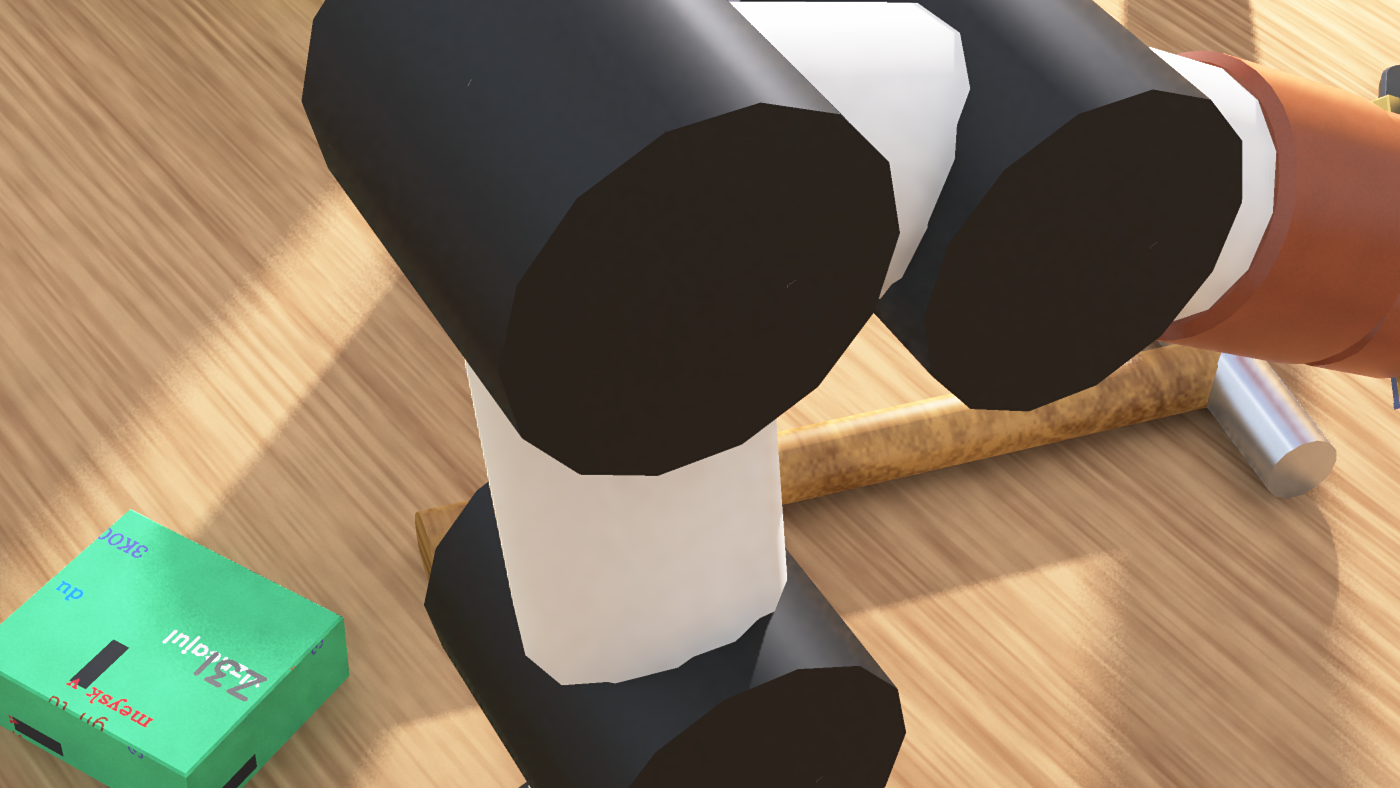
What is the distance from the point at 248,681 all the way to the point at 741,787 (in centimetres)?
21.6

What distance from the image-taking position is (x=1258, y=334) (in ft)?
1.93

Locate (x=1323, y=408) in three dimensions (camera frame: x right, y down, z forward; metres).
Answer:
(0.227, 0.005, 0.862)

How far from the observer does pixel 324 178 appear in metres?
0.94

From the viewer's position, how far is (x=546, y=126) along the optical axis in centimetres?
42.0

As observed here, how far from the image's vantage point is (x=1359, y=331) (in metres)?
0.60

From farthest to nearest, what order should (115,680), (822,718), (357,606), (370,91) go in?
(357,606) > (115,680) > (822,718) > (370,91)

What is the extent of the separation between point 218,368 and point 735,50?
46.4cm

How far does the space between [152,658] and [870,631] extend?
0.23 m

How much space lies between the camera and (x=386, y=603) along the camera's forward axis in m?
0.78

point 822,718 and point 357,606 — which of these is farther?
point 357,606

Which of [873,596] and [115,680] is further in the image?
[873,596]

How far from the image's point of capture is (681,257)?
431 mm

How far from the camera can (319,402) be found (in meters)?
0.85

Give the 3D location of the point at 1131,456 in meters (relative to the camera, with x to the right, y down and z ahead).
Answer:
(0.153, 0.022, 0.840)

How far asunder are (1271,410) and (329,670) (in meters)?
0.34

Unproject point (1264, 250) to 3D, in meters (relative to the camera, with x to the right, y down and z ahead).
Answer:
(0.135, -0.034, 0.565)

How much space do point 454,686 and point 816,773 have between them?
0.21m

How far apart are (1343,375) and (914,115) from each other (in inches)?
17.23

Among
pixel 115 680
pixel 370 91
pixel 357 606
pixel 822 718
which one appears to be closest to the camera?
pixel 370 91

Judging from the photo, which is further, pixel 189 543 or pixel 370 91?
pixel 189 543

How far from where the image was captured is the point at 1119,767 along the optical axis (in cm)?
73.6

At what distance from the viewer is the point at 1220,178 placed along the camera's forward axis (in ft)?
1.72
